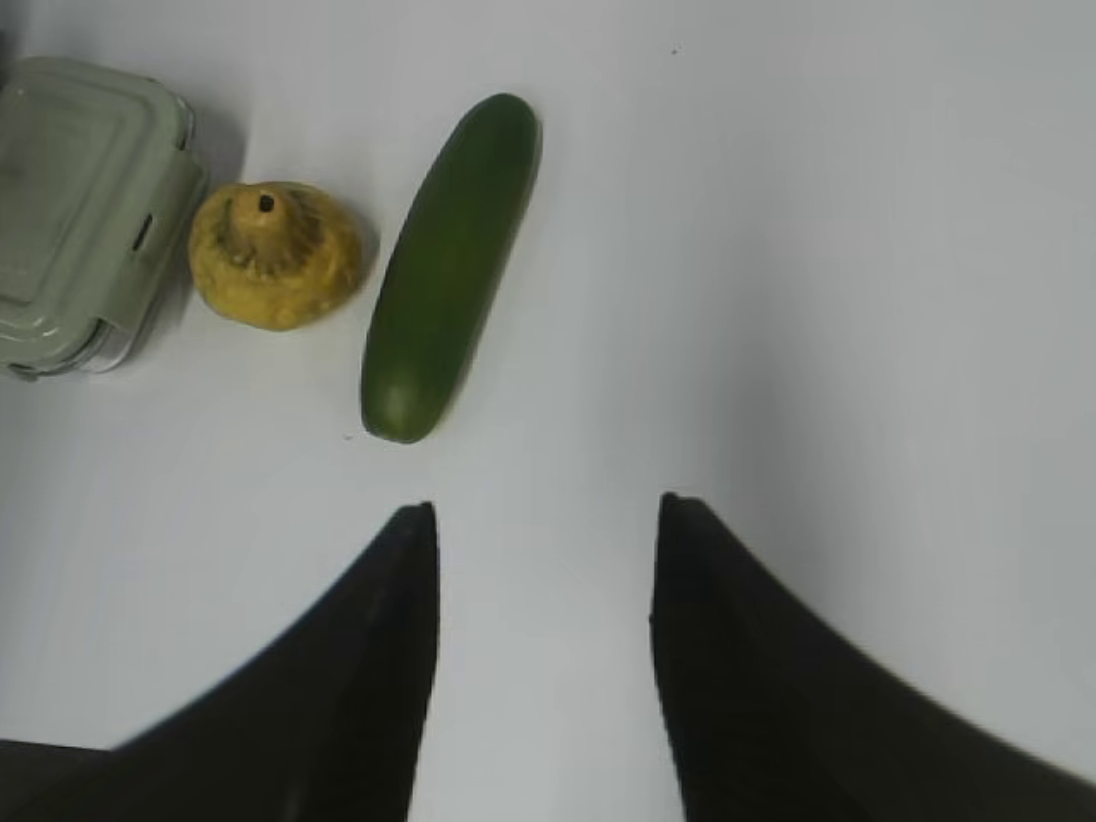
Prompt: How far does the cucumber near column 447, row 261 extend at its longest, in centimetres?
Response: 17.7 cm

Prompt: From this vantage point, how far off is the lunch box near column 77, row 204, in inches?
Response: 14.9 in

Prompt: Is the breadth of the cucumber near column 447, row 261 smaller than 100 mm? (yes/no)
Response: yes

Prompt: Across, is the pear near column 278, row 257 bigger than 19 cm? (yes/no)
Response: no

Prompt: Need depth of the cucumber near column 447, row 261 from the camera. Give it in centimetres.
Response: 37.4 cm

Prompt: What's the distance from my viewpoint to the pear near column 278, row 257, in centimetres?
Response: 35.7 cm

